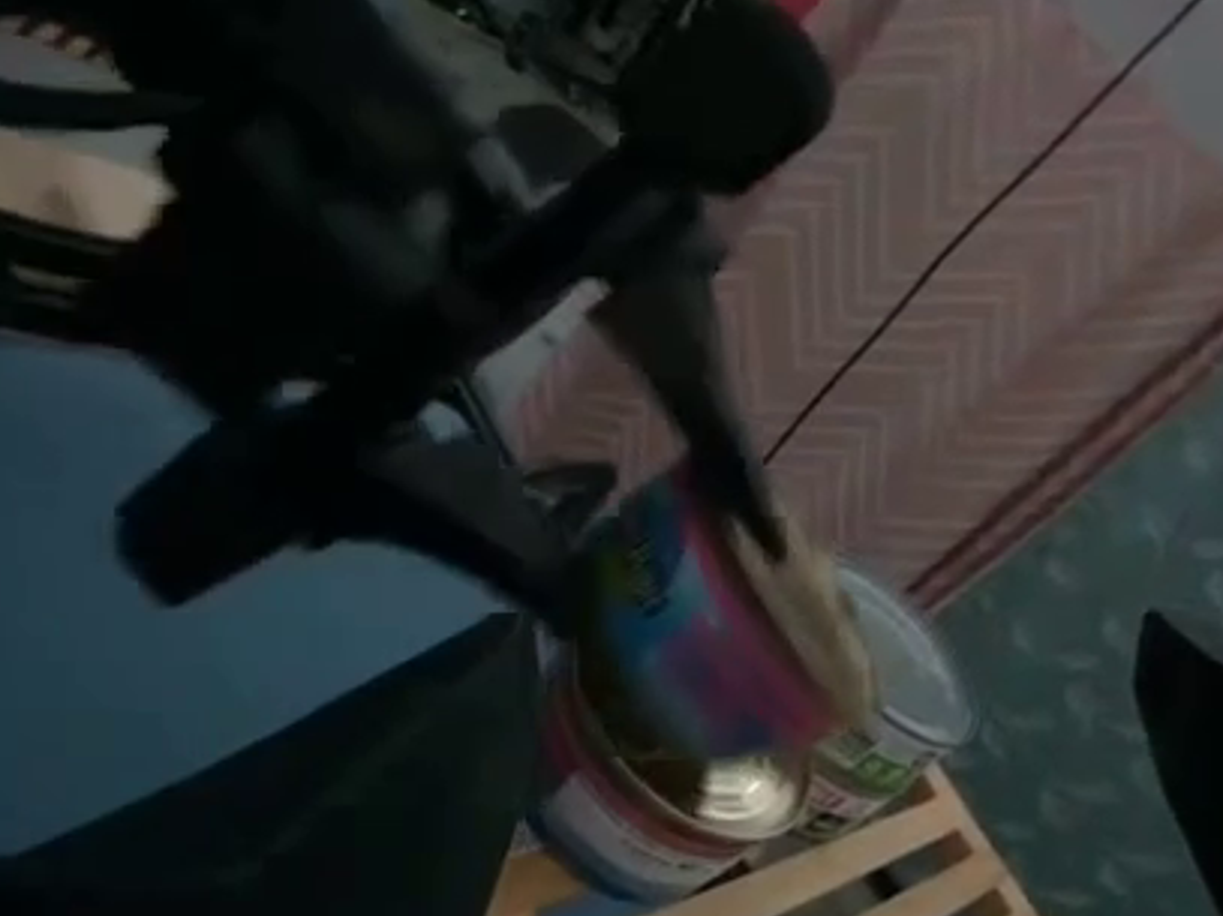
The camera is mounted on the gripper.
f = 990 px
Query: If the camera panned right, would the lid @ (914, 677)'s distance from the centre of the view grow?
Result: No.
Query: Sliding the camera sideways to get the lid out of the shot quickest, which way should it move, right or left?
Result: Left.
